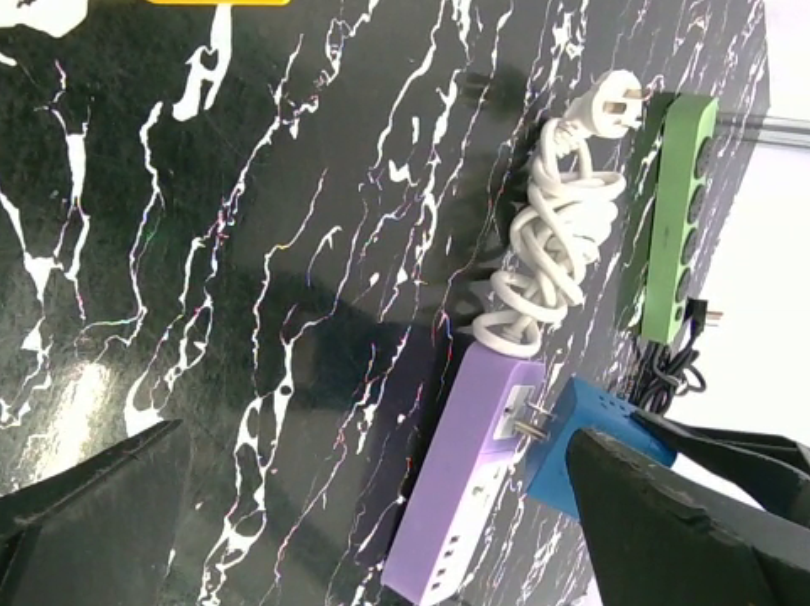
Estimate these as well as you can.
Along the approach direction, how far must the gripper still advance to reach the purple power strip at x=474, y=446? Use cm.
11.5 centimeters or so.

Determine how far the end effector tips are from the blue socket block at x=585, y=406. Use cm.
Something like 22.1 centimeters.

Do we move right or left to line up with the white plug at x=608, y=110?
right

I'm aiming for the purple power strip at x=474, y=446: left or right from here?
For the purple power strip at x=474, y=446, it's right.

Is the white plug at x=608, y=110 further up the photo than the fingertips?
Yes.

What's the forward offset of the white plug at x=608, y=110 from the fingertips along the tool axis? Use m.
Still 0.258 meters.

